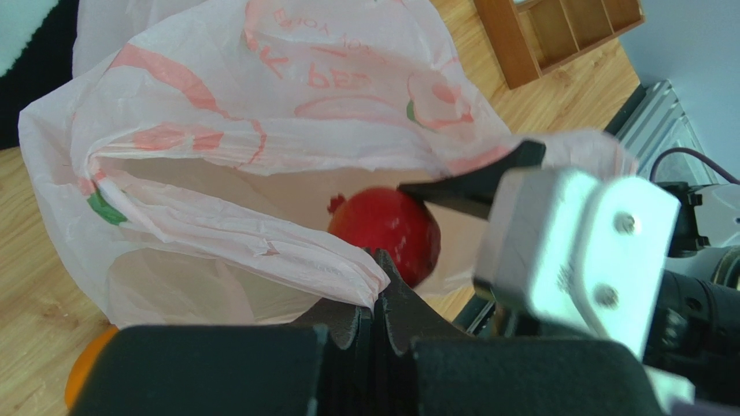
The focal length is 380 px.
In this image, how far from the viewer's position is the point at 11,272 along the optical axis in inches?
10.95

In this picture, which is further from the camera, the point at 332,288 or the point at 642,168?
the point at 642,168

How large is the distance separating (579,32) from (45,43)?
2.028 ft

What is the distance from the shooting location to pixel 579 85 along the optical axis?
56.0 cm

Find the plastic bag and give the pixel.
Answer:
(287,78)

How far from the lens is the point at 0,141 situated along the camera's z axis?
26.9 cm

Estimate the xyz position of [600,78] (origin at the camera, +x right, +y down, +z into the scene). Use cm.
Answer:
(35.3, -20.9, 58.2)

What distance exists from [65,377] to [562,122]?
62.7 centimetres

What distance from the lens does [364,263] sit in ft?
0.343

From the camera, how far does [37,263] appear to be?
28.4cm

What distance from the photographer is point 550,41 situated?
1.675ft

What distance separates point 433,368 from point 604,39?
2.061ft

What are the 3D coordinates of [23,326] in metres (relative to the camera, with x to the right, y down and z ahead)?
(-0.265, 0.087, 0.280)

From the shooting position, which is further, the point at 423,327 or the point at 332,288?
the point at 332,288

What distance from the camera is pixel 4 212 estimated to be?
27.8cm

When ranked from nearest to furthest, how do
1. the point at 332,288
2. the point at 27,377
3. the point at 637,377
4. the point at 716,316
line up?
the point at 637,377
the point at 332,288
the point at 716,316
the point at 27,377

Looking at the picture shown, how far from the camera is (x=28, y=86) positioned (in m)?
0.264

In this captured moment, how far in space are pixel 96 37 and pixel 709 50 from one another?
822mm
